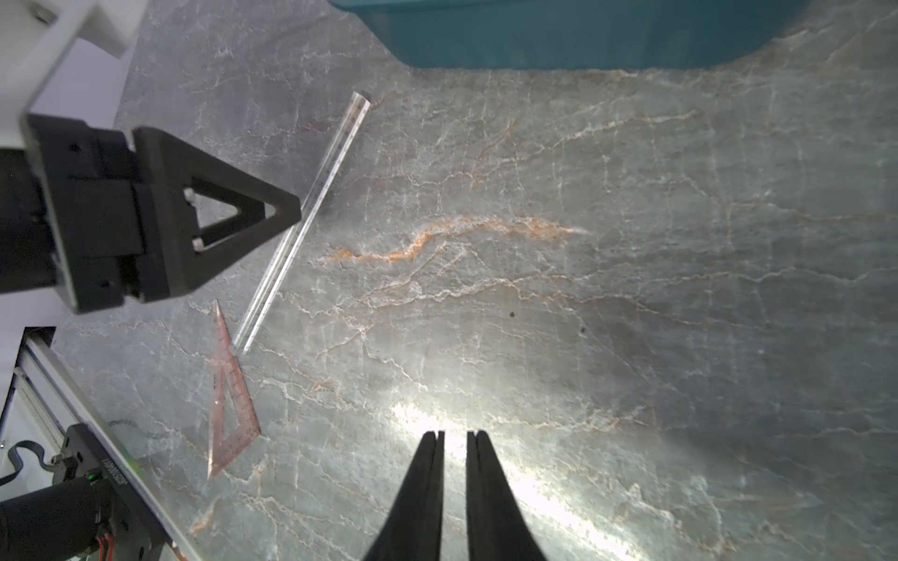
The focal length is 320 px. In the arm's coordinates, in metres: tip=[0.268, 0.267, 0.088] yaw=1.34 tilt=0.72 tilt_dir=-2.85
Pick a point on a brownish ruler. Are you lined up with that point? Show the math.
Brownish ruler: at (226, 447)
Going straight down, the gripper lands at: (511, 399)
Error right in the image ≈ -0.228 m
Error up in the image ≈ -0.055 m
Image right, in the arm's axes = (cos(yaw), sin(yaw)) = (cos(1.34), sin(1.34)) = (0.229, 0.973)
Image up, in the arm's axes = (-sin(yaw), cos(yaw)) = (-0.973, 0.229)
Move = error right × image right + error up × image up = -0.228 × (0.229, 0.973) + (-0.055) × (-0.973, 0.229) = (0.001, -0.234) m
Target = tip + move = (0.268, 0.267) + (0.001, -0.234) = (0.269, 0.033) m
Distance to move = √(0.001² + (-0.234)²) = 0.234 m
Lined up (within 0.02 m)? 0.234 ≥ 0.02, so no
